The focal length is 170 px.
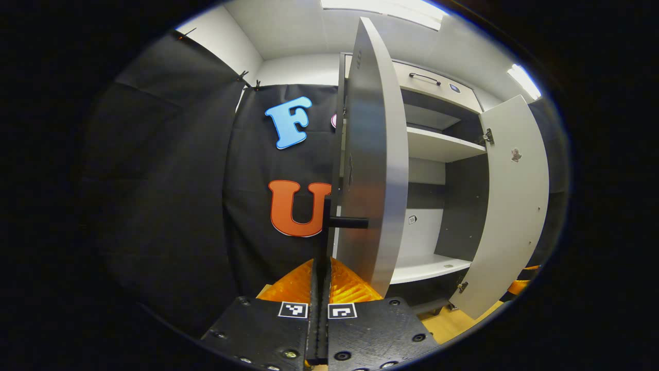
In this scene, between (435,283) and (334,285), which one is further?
(435,283)

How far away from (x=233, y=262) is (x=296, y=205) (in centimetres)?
50.2

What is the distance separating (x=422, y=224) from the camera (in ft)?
1.95

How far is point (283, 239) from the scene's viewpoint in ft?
2.37

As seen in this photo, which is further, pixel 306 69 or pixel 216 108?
pixel 306 69

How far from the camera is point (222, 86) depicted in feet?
1.65

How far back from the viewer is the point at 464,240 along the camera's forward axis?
417 mm

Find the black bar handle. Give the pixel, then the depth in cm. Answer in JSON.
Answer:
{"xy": [349, 222], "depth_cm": 11.1}

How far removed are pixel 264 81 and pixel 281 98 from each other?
41.6 cm

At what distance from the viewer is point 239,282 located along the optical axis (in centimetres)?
68.5

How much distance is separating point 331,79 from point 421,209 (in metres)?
1.04

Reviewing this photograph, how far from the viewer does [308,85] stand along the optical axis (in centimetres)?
78.6

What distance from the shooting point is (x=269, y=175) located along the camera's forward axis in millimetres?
743

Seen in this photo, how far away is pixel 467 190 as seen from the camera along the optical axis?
0.44 m

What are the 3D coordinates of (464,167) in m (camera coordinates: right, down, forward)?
(0.509, -0.087, 0.458)

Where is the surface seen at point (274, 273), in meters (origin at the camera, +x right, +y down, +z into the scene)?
(-0.279, 0.505, 0.712)

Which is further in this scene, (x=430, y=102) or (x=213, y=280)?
(x=213, y=280)

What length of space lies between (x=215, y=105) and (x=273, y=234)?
2.398 feet
